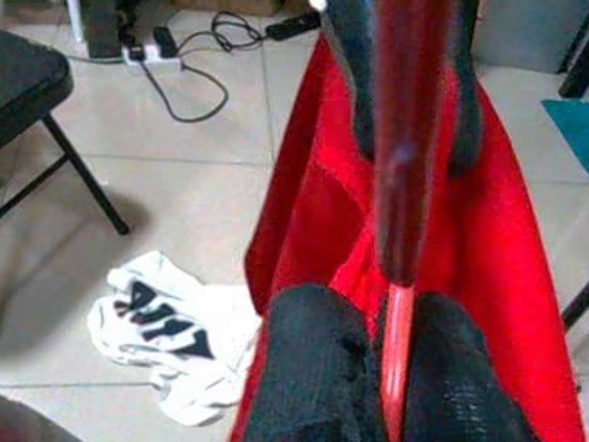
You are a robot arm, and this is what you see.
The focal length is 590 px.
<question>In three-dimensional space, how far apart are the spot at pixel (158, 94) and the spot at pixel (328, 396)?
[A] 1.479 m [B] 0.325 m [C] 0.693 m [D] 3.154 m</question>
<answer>A</answer>
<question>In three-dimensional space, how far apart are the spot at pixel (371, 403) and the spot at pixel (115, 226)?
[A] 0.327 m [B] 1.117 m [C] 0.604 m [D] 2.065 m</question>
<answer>B</answer>
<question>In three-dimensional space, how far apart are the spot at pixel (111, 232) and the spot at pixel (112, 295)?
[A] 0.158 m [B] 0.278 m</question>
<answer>A</answer>
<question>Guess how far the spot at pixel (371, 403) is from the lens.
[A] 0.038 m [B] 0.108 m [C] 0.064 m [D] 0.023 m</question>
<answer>C</answer>
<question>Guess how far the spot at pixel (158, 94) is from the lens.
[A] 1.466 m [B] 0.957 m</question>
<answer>A</answer>
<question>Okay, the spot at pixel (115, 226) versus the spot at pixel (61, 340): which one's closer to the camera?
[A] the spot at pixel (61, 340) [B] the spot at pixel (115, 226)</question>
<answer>A</answer>
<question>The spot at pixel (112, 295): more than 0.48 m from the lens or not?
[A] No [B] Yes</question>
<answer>B</answer>
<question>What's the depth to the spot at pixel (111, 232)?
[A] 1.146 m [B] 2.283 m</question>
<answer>A</answer>
